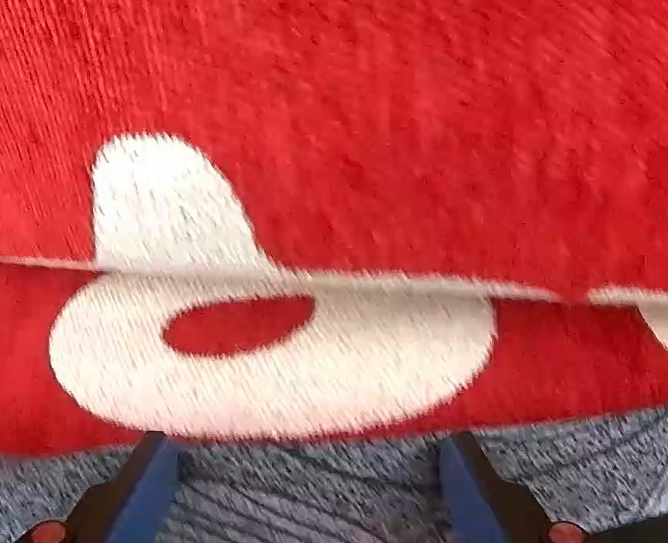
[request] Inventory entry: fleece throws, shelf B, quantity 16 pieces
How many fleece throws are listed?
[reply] 16 pieces
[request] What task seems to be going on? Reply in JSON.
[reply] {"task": "handling or folding a piece of fabric"}
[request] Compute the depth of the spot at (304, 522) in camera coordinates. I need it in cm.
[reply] 11.5 centimeters
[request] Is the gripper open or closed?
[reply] The gripper is open.
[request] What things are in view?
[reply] A plush red fabric with white shapes, a grey surface with dark lines, and two gripper fingers are in view.
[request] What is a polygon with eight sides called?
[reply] A polygon with eight sides is called an octagon.
